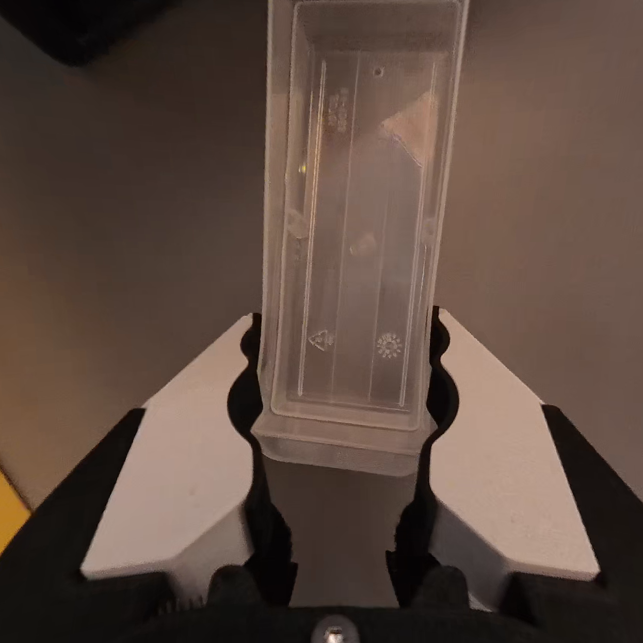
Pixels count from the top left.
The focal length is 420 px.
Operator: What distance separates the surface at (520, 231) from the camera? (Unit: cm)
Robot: 18.7 centimeters
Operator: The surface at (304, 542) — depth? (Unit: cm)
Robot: 20.2 centimeters
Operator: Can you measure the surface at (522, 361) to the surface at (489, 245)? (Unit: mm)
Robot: 57 millimeters
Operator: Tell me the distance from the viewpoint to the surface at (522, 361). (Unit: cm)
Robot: 19.0 centimeters
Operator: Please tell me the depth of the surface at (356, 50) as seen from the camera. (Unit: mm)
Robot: 152 millimeters
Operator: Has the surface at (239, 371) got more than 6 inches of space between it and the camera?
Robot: no
